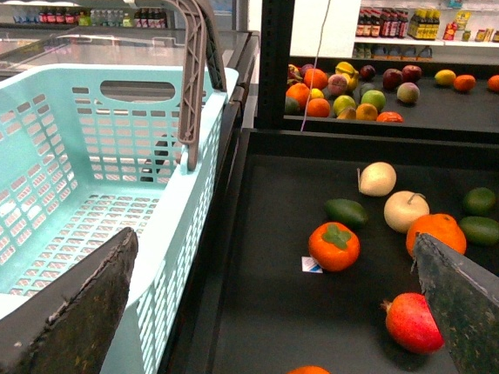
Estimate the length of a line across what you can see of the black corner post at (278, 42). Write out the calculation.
Real size ≈ 7.2 cm
Opposite edges: (261, 41), (290, 43)
Apparent size = √((290 - 261)² + (43 - 41)²) = 29 px
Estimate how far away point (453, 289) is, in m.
0.084
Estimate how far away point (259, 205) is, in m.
0.763
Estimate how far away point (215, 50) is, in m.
0.296
